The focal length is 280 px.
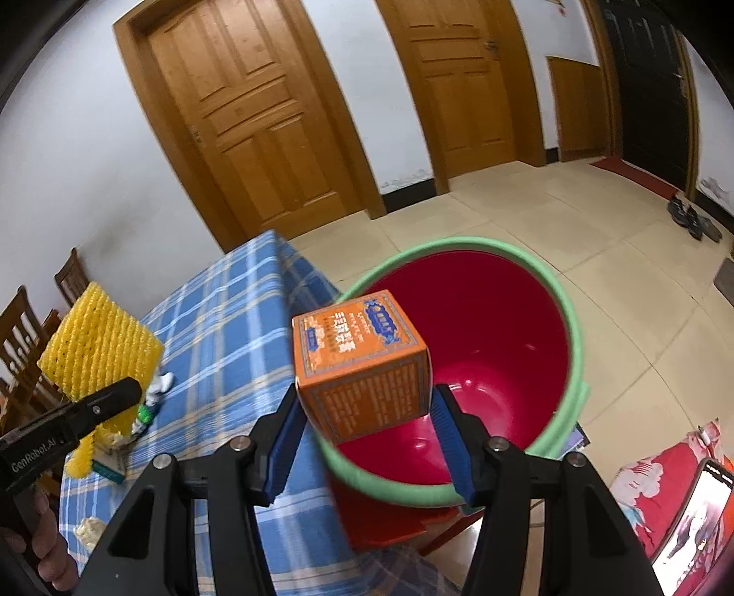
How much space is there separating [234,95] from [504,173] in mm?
1818

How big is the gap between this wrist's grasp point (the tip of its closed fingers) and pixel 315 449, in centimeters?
7.0

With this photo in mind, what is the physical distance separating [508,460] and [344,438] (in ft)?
0.240

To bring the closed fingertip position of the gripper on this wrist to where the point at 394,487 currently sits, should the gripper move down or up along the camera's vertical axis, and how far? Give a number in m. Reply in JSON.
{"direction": "down", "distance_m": 0.069}

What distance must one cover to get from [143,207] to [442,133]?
1.922 m

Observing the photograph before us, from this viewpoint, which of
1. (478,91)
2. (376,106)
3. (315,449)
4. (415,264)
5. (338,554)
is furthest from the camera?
(478,91)

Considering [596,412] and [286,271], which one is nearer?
[286,271]

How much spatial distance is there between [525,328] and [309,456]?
249mm

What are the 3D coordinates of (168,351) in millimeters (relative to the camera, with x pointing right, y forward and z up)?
(-264, 305, -44)

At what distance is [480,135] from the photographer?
157.6cm

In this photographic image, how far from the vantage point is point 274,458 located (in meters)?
0.072

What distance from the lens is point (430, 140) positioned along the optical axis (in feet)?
4.517

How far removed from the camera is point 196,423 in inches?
8.10

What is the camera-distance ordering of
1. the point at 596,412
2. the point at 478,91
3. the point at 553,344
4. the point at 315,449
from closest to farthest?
the point at 315,449
the point at 553,344
the point at 596,412
the point at 478,91

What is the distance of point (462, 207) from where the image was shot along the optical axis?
4.706 feet

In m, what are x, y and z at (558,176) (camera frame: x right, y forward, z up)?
(1.305, 1.424, 0.980)

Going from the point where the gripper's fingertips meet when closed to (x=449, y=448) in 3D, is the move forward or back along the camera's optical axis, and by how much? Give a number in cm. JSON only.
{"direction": "back", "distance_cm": 4.3}

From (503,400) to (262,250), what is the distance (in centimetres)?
43.1

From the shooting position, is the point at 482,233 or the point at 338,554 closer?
the point at 338,554

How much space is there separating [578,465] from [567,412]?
0.114 m

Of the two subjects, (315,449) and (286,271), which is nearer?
(315,449)

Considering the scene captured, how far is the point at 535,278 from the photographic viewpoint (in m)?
0.217

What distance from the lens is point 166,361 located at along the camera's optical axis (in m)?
0.293

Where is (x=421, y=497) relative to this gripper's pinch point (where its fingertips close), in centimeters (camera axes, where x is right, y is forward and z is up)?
(3.2, 1.6, -7.2)

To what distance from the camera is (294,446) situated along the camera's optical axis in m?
0.091

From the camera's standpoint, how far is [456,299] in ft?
1.054

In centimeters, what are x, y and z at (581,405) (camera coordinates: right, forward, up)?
(15.5, 15.4, -6.2)
